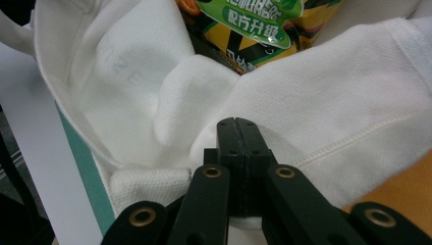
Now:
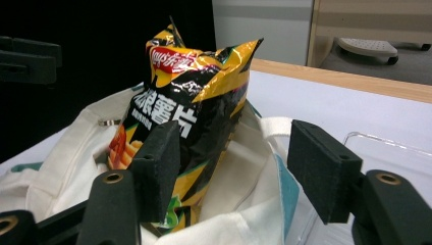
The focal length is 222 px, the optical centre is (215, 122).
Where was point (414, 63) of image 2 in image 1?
out of view
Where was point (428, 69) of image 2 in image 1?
out of view
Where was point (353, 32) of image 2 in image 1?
out of view
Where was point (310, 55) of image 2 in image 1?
out of view
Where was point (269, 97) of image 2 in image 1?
out of view
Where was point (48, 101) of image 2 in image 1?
out of view
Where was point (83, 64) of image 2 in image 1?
out of view
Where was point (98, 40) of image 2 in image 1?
out of view
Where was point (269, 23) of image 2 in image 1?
out of view
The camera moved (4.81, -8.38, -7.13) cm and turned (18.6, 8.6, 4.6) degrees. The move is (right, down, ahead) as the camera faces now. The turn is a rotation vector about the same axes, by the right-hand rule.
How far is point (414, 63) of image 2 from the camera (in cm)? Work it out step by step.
In image 1: out of view, so can't triangulate
Depth ~ 151.2 cm
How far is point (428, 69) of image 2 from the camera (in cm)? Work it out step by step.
In image 1: out of view, so can't triangulate
Depth ~ 143.4 cm
